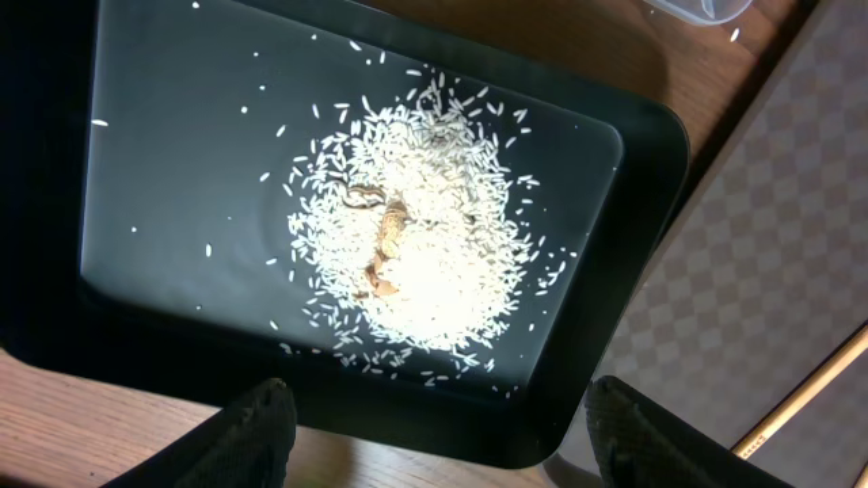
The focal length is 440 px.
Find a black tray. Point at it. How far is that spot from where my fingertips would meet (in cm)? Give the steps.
Where the fingertips would meet: at (432, 400), depth ≈ 9.5 cm
Black tray: at (118, 331), depth ≈ 22.9 cm
Ahead = object depth - fingertip depth = 22.9 - 9.5 = 13.4 cm
Right of the fingertips ≈ -16.6 cm
Down from the fingertips ≈ 1.2 cm
Straight-line distance = √(ahead² + right² + down²) = √(13.4² + (-16.6)² + 1.2²) = 21.4 cm
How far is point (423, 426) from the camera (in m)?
0.232
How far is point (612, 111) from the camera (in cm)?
19.9
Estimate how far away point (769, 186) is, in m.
0.224
